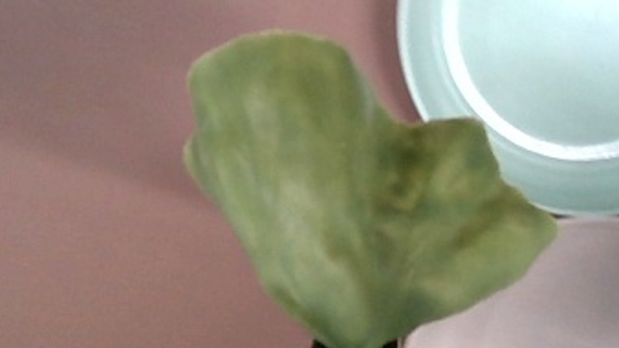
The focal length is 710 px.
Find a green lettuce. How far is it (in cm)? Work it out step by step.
Pixel: (380, 226)
Edges: (246, 37), (453, 312)
Apparent span = √((453 - 246)² + (312 - 37)²) = 344 px
Real span ≈ 7.1 cm
Depth = focal length × real span / apparent span = 710 × 7.1 / 344 = 14.7 cm
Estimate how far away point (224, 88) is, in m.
0.142
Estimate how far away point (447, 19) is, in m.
0.336
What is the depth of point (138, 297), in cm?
38.3
